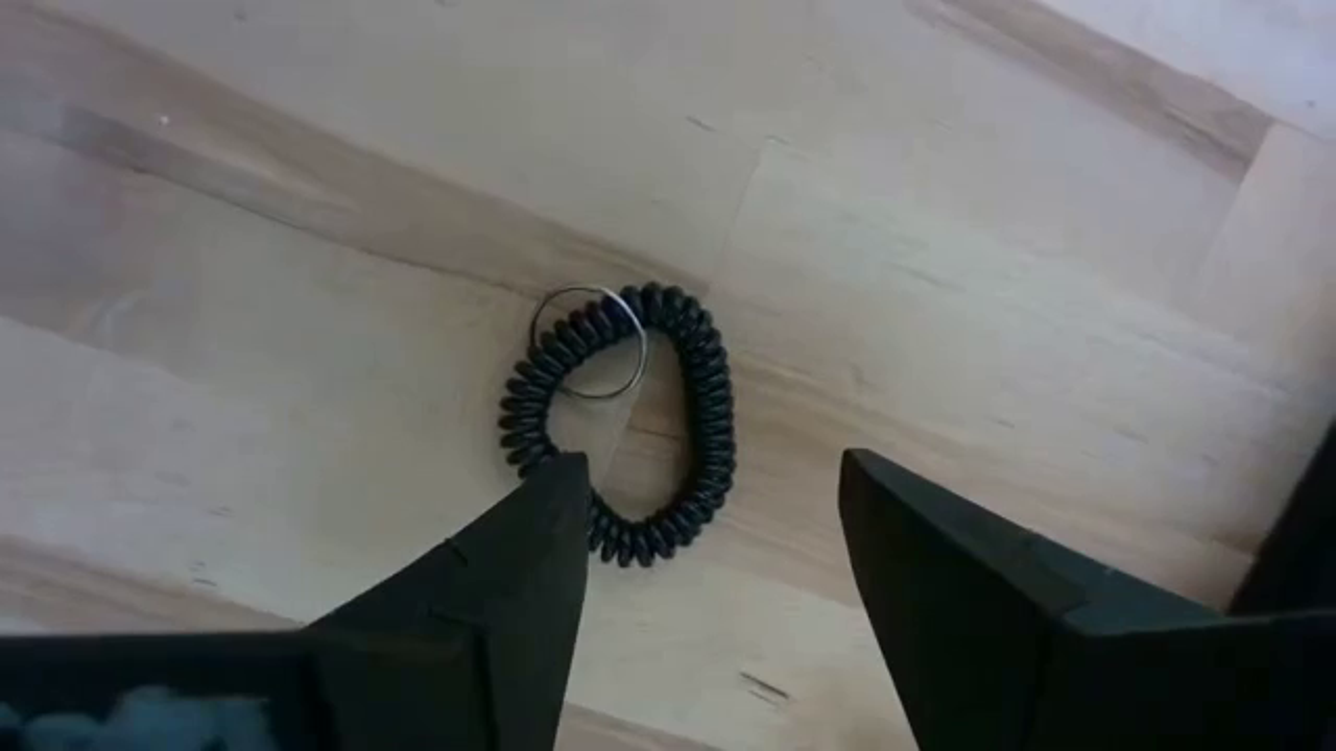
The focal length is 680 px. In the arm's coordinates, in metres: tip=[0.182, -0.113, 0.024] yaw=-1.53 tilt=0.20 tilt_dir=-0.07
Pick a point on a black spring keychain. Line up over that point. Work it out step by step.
Black spring keychain: pixel (623, 424)
Where the gripper would land: (712, 434)
Offset right in the image ≈ -0.019 m
Offset up in the image ≈ 0.002 m
Image right, in the arm's axes = (cos(yaw), sin(yaw)) = (cos(-1.53), sin(-1.53)) = (0.041, -0.999)
Image up, in the arm's axes = (-sin(yaw), cos(yaw)) = (0.999, 0.041)
Move = offset right × image right + offset up × image up = -0.019 × (0.041, -0.999) + 0.002 × (0.999, 0.041) = (0.001, 0.019) m
New position = tip + move = (0.182, -0.113) + (0.001, 0.019) = (0.183, -0.094) m
Distance to move = √(0.001² + 0.019²) = 0.019 m
Lined up before the move (within 0.02 m)? 0.019 < 0.02, so yes
